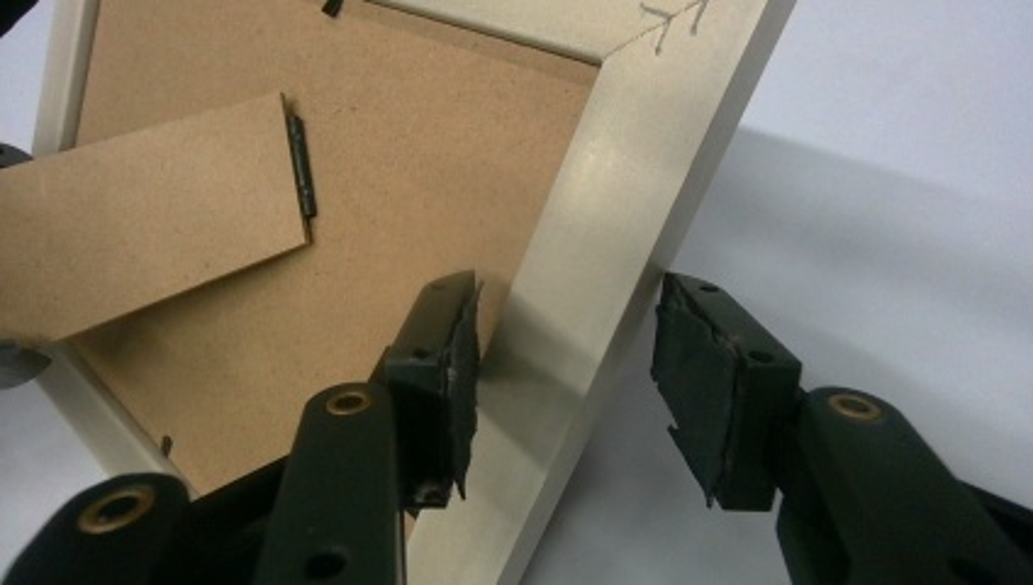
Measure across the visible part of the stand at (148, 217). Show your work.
Physical size: about 4.5 cm
Opposite edges: (125, 134), (170, 296)
Apparent size = sqrt((170 - 125)^2 + (296 - 134)^2) = 168 px
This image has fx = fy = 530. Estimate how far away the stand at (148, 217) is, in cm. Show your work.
Distance = focal length * physical size / apparent size = 530 * 4.5 / 168 = 14.2 cm
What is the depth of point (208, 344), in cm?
16.7
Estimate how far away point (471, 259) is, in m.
0.11
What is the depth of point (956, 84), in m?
0.17
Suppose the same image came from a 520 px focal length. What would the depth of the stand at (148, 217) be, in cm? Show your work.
Distance = focal length * physical size / apparent size = 520 * 4.5 / 168 = 13.9 cm
